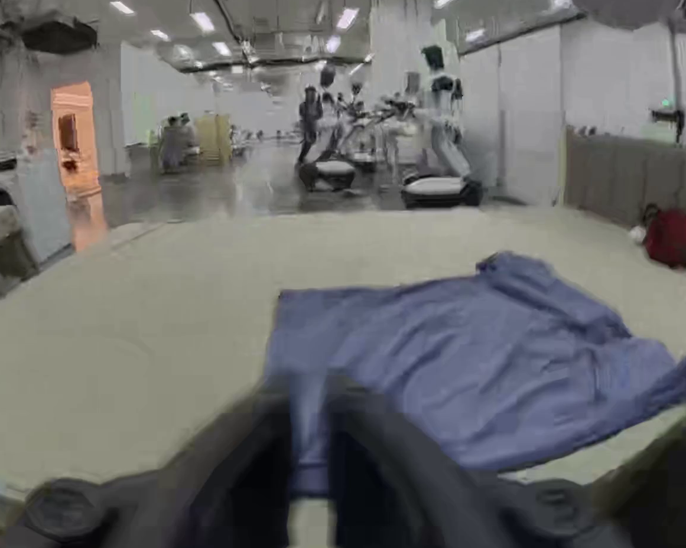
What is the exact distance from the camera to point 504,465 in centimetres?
29.9

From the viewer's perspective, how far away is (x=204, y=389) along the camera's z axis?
1.333 feet

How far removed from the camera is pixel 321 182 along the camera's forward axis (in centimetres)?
396.7

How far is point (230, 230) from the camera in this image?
42.72 inches

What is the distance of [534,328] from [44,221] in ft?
9.76

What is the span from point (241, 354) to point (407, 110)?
248.8 centimetres

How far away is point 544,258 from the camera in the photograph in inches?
31.24

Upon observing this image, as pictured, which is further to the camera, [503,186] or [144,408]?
[503,186]

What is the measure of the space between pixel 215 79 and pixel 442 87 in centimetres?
635.9

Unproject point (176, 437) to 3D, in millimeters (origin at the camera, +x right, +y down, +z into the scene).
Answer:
(-183, 196, 329)

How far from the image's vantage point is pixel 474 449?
0.31 meters

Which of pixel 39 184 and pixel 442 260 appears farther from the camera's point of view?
pixel 39 184

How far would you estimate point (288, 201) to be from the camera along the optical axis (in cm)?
370.6

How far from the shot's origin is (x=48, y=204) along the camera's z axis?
6.300 feet

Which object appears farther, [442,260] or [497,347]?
[442,260]

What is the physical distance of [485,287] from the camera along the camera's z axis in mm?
657

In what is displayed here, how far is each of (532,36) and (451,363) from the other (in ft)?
11.38

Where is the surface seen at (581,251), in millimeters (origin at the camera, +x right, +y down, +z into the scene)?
(694, -40, 828)

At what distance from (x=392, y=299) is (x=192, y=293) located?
403 mm

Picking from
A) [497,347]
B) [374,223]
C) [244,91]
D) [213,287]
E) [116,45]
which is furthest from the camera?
[244,91]

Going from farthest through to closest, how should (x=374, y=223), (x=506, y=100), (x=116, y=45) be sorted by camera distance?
(x=116, y=45)
(x=506, y=100)
(x=374, y=223)

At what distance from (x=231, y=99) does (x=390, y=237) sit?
7496 millimetres

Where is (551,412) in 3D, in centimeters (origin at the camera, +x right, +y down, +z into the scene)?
(24.8, 17.1, 33.6)
